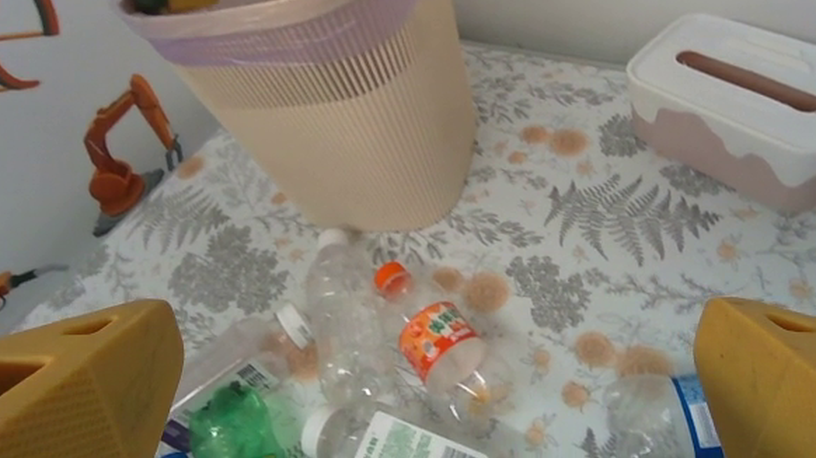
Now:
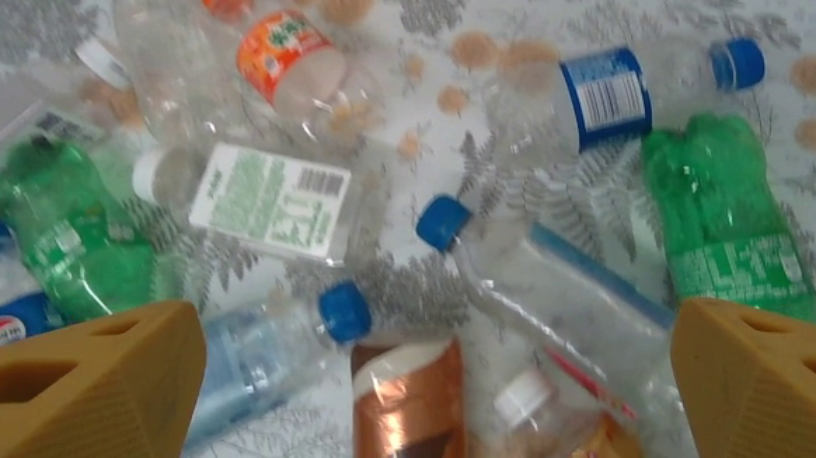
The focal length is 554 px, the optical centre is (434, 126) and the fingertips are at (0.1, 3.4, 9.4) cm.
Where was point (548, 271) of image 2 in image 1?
out of view
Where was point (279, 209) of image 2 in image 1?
out of view
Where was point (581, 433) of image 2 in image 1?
out of view
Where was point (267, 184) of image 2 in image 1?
[414, 456]
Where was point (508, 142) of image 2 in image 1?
[628, 449]
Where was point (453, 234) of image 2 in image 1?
out of view
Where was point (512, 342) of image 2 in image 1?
out of view
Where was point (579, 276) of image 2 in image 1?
out of view
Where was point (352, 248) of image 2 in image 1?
out of view
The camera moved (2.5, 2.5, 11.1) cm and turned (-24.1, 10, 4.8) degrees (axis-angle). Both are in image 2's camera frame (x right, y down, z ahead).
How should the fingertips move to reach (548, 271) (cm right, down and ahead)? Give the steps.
Same point in image 1: out of view, so can't triangulate
Depth: about 28.3 cm
Right of the camera = (x - centre x) * depth / focal length = (548 - 434) * 28.3 / 554 = 5.8 cm
Down from the camera = (y - centre y) * depth / focal length = (271 - 126) * 28.3 / 554 = 7.4 cm
Offset = (right, down, depth) - fingertips = (5.8, 7.4, 28.3) - (0.1, 3.4, 9.4) = (5.7, 4.0, 18.9) cm
Between the fingers? no
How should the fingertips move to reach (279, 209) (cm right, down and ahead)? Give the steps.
Same point in image 1: out of view, so can't triangulate
Depth: about 32.5 cm
Right of the camera = (x - centre x) * depth / focal length = (279 - 434) * 32.5 / 554 = -9.1 cm
Down from the camera = (y - centre y) * depth / focal length = (209 - 126) * 32.5 / 554 = 4.9 cm
Offset = (right, down, depth) - fingertips = (-9.1, 4.9, 32.5) - (0.1, 3.4, 9.4) = (-9.2, 1.5, 23.1) cm
Between the fingers? no
